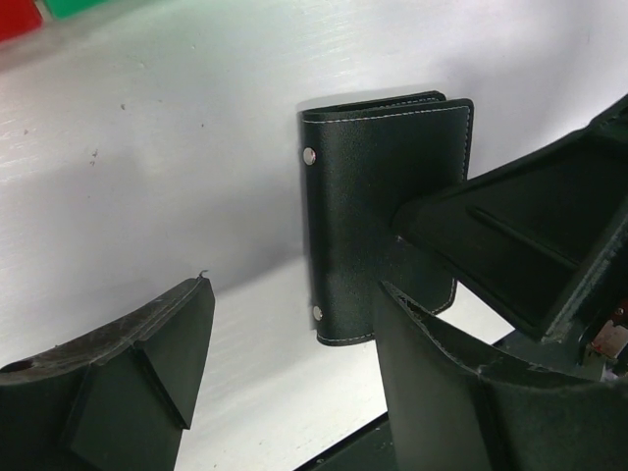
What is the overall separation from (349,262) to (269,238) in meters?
0.036

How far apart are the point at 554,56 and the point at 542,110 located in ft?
0.089

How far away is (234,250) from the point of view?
16.8 cm

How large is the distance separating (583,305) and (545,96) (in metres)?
0.149

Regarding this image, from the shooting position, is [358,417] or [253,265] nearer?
[253,265]

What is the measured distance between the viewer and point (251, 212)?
166 millimetres

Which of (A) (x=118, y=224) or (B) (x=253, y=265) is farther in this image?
(B) (x=253, y=265)

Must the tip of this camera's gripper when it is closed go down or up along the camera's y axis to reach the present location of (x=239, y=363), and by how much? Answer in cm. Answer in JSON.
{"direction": "down", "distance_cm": 3.9}

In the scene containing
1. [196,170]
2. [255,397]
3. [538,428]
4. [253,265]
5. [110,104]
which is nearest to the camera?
[538,428]

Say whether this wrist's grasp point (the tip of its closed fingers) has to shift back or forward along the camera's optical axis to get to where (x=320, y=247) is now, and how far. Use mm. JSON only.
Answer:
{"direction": "forward", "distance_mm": 30}

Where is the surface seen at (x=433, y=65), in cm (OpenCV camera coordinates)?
(5.1, -7.4, 18.6)

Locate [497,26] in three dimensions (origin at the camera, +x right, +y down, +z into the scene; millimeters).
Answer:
(84, -95, 196)

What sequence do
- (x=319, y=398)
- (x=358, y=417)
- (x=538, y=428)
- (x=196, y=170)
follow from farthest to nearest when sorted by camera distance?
(x=358, y=417) > (x=319, y=398) > (x=196, y=170) > (x=538, y=428)

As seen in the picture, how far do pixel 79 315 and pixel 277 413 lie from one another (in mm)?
111

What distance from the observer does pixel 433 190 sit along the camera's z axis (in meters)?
0.187

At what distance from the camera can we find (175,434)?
0.357 ft

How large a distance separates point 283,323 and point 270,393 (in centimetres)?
3.9

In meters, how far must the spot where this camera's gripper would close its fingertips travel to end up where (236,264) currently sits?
0.032

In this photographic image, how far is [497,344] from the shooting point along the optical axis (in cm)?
29.9

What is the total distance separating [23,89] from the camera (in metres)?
0.117

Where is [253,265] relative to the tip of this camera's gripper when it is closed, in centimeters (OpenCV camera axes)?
(-1.7, -0.6, 2.6)

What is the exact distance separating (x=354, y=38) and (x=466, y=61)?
62 mm

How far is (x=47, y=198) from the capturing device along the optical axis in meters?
0.129

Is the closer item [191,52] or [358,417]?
[191,52]

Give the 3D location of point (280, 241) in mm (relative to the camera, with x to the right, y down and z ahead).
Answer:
(-14, 3, 178)

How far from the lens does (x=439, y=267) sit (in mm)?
207

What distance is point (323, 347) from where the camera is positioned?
0.698 ft
